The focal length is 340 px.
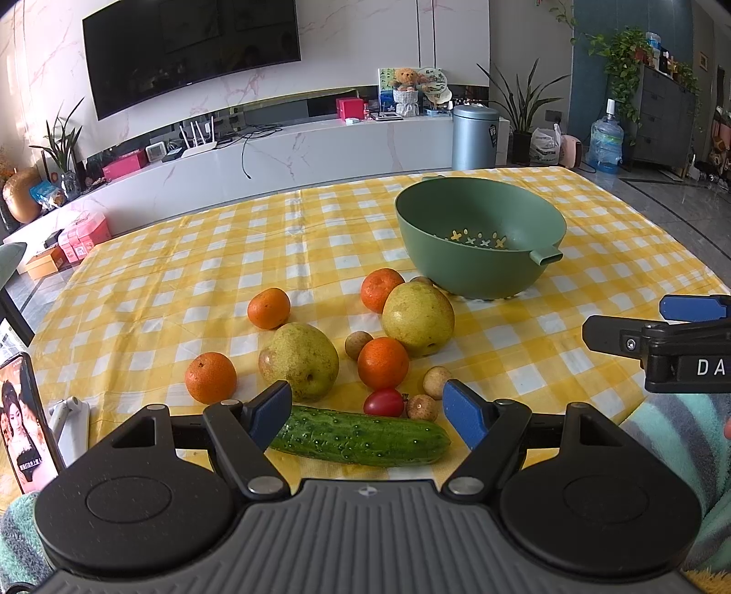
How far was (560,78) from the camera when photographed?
1.747 metres

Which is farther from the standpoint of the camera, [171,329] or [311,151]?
[311,151]

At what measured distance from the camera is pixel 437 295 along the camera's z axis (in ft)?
0.931

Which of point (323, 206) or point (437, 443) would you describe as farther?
point (323, 206)

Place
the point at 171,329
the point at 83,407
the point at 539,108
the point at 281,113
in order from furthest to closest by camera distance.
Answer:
the point at 539,108
the point at 281,113
the point at 171,329
the point at 83,407

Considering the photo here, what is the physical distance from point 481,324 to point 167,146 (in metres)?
2.054

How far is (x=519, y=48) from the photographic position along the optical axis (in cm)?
164.6

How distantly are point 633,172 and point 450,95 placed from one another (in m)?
1.800

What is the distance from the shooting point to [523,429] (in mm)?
81

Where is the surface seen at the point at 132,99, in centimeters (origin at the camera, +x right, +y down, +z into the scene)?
(-129.4, -113.3, 128.8)

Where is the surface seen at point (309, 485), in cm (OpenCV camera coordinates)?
(-1.1, 3.6, 6.0)

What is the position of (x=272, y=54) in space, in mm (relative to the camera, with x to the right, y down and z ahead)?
(-495, -1317, 1385)

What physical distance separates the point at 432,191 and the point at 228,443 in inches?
16.29

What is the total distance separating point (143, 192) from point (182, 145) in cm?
36.1

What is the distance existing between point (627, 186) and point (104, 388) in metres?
2.817

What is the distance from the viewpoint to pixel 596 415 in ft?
0.262

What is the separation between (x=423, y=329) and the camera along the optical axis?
0.272 meters

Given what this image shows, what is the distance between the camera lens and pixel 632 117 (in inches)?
69.82

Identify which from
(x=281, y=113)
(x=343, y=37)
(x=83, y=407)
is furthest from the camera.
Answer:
(x=281, y=113)

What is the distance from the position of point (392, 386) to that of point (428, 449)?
0.064 m

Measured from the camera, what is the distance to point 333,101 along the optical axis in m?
1.759

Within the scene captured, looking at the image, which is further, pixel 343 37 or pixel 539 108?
pixel 539 108

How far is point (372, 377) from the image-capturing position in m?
0.259
